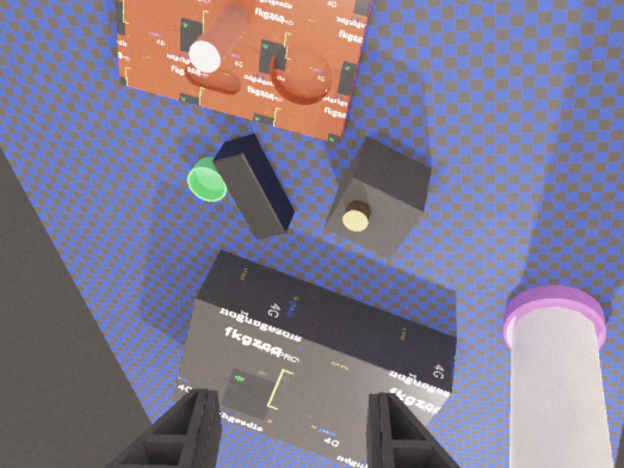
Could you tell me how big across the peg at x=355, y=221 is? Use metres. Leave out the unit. 0.02
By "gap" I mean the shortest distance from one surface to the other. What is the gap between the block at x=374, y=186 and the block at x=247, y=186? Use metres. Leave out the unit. 0.05
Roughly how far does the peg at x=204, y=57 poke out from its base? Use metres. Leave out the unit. 0.06
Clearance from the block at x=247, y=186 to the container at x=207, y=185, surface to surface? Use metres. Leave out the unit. 0.01
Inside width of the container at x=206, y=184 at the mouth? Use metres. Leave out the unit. 0.03
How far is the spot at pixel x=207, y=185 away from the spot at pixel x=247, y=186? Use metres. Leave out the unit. 0.06
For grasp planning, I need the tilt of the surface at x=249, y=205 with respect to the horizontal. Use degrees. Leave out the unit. 0
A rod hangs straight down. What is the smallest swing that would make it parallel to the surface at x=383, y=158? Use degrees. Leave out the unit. 0
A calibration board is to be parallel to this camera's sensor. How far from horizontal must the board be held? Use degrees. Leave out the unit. 41
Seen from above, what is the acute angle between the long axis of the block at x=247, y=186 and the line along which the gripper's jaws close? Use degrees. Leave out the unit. 66
